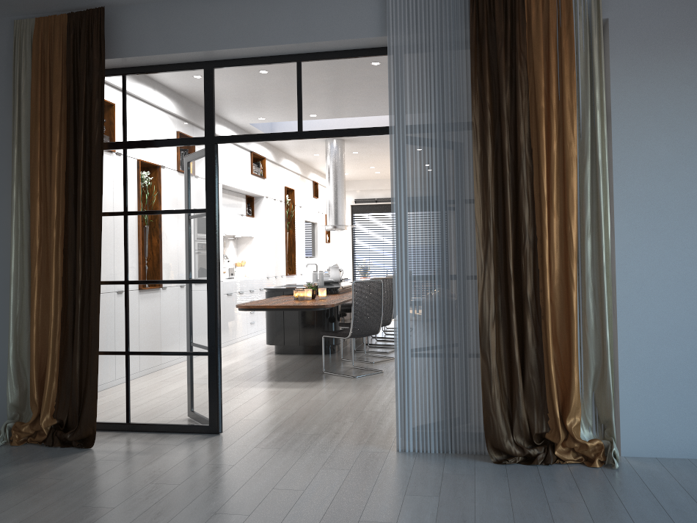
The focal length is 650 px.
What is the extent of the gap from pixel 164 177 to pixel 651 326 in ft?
11.4

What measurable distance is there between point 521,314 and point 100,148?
9.98 feet

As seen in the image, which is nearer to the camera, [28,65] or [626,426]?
[626,426]

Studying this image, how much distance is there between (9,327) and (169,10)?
8.22 feet

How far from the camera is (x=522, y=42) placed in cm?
401

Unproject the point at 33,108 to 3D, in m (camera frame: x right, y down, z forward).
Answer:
(-2.27, -1.10, 4.68)

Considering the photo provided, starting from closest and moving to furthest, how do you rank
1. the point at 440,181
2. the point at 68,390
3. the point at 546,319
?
the point at 546,319 < the point at 440,181 < the point at 68,390

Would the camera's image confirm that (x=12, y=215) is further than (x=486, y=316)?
Yes

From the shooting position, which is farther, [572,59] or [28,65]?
[28,65]

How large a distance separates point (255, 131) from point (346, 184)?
1266 centimetres

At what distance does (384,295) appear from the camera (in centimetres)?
794

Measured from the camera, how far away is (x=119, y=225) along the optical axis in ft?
16.0

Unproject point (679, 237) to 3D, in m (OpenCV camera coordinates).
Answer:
(2.01, -0.14, 3.92)

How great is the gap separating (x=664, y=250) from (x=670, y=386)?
818 mm

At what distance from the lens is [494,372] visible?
154 inches

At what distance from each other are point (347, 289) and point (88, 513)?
6020 mm

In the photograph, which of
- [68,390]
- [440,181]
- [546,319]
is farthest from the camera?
[68,390]

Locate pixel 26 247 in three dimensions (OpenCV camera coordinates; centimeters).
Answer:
(-231, -10, 468)

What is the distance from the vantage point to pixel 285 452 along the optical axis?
4228 millimetres

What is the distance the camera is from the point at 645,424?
3.97 m

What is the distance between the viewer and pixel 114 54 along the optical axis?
182 inches

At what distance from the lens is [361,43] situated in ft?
14.4

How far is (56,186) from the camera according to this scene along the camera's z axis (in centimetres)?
460
